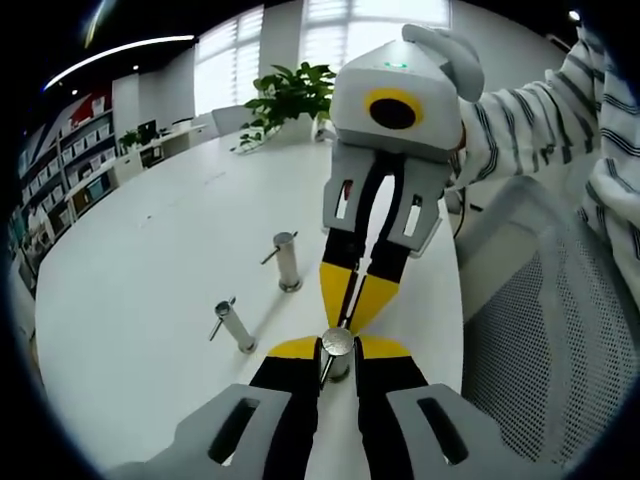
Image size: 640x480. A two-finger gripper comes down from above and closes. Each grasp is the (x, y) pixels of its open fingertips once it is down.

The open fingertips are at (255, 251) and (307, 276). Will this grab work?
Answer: No

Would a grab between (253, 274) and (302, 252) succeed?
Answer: Yes

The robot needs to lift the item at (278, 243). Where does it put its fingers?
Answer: [[248, 276], [307, 250]]

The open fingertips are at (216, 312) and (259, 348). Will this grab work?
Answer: Yes

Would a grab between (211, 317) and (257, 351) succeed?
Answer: Yes

